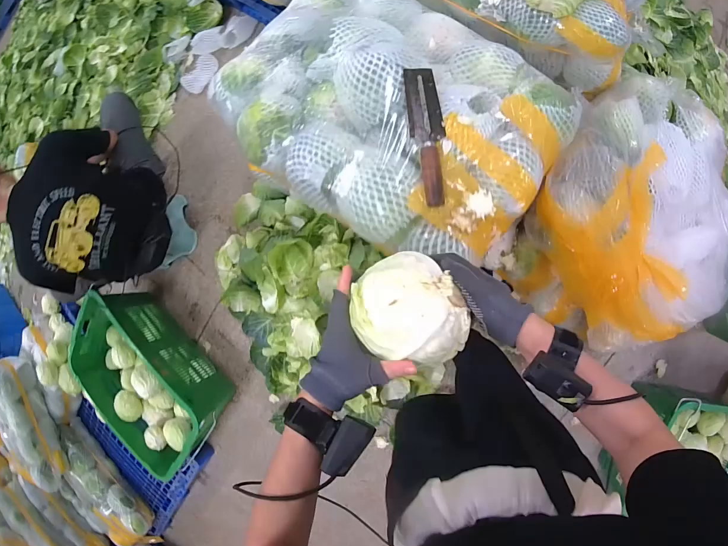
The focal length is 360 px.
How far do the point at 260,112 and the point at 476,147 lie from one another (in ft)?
1.321

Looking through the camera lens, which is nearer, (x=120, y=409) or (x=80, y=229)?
(x=80, y=229)

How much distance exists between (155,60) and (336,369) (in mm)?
1727

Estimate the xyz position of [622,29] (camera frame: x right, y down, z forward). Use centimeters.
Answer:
(50.2, -49.3, 46.4)

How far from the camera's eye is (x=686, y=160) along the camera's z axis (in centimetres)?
53.2

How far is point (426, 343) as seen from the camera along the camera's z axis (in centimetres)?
35.5

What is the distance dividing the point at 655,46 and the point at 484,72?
98.3cm

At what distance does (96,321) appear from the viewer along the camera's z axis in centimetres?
123.5

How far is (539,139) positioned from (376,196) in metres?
0.305

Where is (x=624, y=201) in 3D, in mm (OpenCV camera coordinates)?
(499, -137, 560)

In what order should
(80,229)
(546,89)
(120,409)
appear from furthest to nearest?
1. (120,409)
2. (80,229)
3. (546,89)

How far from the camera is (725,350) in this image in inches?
38.08

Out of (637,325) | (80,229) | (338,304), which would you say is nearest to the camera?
(338,304)

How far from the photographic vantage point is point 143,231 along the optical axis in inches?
40.06

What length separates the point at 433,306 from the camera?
0.358 m

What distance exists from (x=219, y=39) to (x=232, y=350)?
4.271ft

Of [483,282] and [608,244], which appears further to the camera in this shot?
[608,244]

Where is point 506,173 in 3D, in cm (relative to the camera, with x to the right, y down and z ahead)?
(23.3, -16.4, 55.0)

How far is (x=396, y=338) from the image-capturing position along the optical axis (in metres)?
0.361

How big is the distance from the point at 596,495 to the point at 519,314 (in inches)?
10.42

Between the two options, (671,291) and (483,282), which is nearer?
(483,282)

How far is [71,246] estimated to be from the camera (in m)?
0.791

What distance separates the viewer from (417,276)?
0.373m
